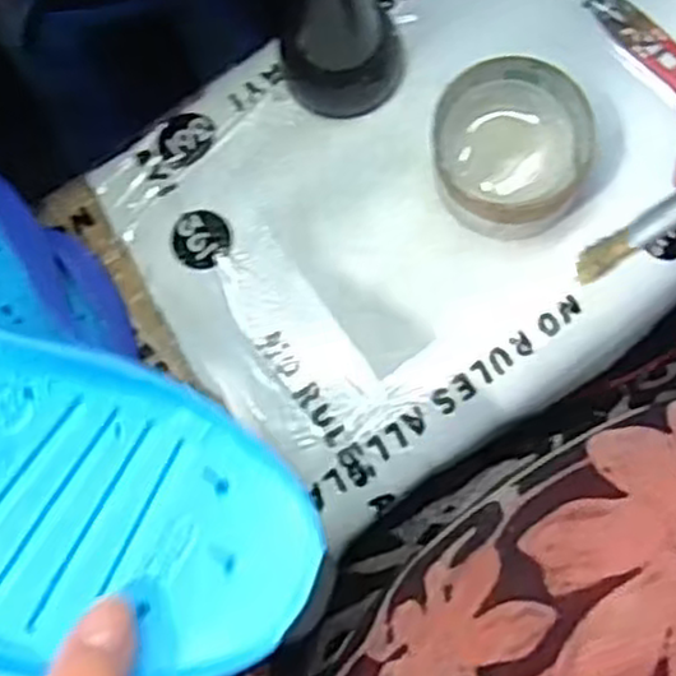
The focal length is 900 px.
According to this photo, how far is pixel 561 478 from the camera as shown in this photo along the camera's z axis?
0.345 metres

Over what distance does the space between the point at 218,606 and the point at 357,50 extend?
271mm

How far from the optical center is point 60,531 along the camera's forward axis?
308 millimetres

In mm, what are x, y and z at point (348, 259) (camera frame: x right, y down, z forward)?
(6, -43, 485)

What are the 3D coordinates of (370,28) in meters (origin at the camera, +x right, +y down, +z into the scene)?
(0.016, -0.159, 0.448)

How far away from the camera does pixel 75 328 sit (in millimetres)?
446

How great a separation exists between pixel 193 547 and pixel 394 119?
26.5cm

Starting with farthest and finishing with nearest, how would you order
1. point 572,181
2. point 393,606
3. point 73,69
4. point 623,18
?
1. point 73,69
2. point 623,18
3. point 572,181
4. point 393,606

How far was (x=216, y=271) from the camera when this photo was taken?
49.2 centimetres

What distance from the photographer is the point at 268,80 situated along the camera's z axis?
0.501 meters

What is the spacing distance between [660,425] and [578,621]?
0.090 meters

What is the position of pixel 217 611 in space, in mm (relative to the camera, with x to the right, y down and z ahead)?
(-36, 84, 312)

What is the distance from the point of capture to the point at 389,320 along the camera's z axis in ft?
1.572

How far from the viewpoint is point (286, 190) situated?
0.494 m

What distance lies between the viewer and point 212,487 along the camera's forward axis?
12.61 inches

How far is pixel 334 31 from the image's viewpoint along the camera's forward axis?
1.430 ft

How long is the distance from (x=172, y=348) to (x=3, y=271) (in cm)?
9.1

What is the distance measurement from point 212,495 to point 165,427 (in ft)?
0.090

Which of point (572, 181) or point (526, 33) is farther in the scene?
point (526, 33)

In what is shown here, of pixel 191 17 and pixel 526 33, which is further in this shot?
pixel 191 17

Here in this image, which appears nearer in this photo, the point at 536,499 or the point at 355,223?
the point at 536,499

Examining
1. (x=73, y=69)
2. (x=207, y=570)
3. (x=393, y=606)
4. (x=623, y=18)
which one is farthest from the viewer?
(x=73, y=69)

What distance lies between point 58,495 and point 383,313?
0.696 ft
